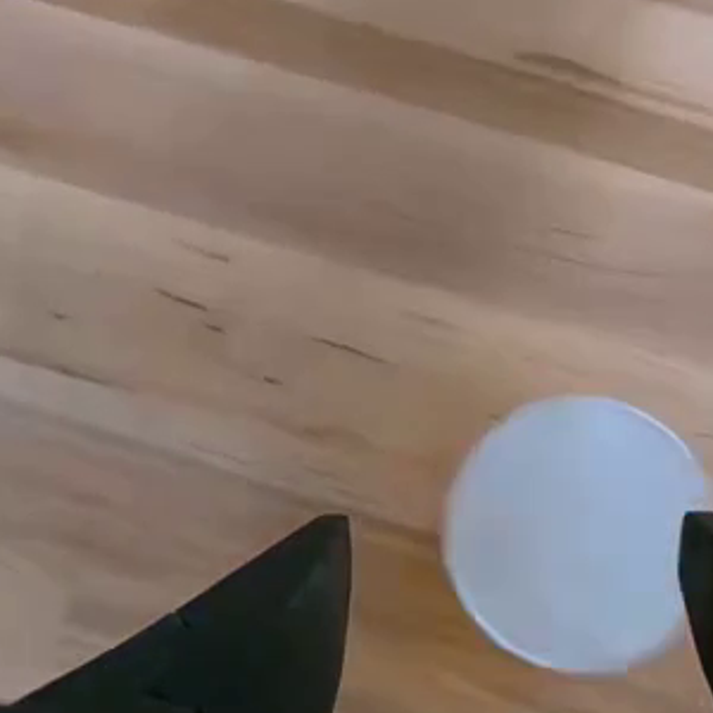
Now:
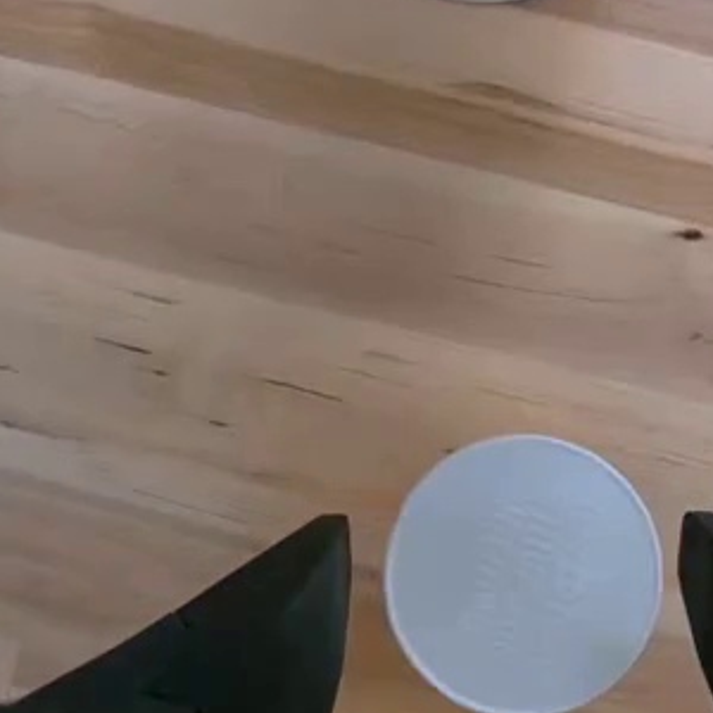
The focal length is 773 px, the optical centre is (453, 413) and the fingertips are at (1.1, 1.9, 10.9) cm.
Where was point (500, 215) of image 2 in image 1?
[556, 187]
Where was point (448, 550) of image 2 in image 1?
[510, 506]
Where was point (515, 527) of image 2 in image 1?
[573, 488]
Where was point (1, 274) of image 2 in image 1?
[64, 226]
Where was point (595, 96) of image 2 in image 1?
[657, 72]
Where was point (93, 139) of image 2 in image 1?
[158, 96]
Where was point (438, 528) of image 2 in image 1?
[497, 488]
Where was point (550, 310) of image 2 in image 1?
[602, 283]
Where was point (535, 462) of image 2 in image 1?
[597, 424]
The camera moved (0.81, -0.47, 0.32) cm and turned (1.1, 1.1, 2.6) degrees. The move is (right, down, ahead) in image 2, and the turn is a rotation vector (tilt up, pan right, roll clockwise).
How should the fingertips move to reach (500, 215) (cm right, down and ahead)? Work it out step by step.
Match in image 1: (556, 187)
Lens distortion: small
Without the rotation = (556, 187) rotated by (-1.1, -1.1, -2.6) degrees = (530, 199)
Parallax in x = 530 - 500 = 30 px
Pixels from centre = 530 - 453 = 77 px
Depth = (focal length · move right - pixels from centre · move ahead) / parallax = (773 · 0.81 - 77 · 0.32) / 30 = (626.13 - 24.64) / 30 = 601.49 / 30 = 20.0 cm
Right of the camera = (x - centre x) · depth / focal length = (500 - 453) · 20.0 / 773 = 1.2 cm
Down from the camera = (y - centre y) · depth / focal length = (215 - 413) · 20.0 / 773 = -5.1 cm
From the fingertips = (right, down, depth) - fingertips = (1.2, -5.1, 20.0) - (1.1, 1.9, 10.9) = (0.1, -7.0, 9.1) cm
Between the fingers? no
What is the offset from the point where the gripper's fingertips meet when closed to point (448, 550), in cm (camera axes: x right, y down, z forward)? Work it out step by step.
Match in image 1: (510, 506)
Lens distortion: small
Without the rotation = (510, 506) rotated by (-1.1, -1.1, -2.6) degrees = (500, 519)
Parallax in x = 500 - 448 = 52 px
Pixels from centre = 500 - 453 = 47 px
Depth = (focal length · move right - pixels from centre · move ahead) / parallax = (773 · 0.81 - 47 · 0.32) / 52 = (626.13 - 15.04) / 52 = 611.09 / 52 = 11.8 cm
Right of the camera = (x - centre x) · depth / focal length = (448 - 453) · 11.8 / 773 = -0.1 cm
Down from the camera = (y - centre y) · depth / focal length = (550 - 413) · 11.8 / 773 = 2.1 cm
From the fingertips = (right, down, depth) - fingertips = (-0.1, 2.1, 11.8) - (1.1, 1.9, 10.9) = (-1.2, 0.2, 0.9) cm
Between the fingers? maybe
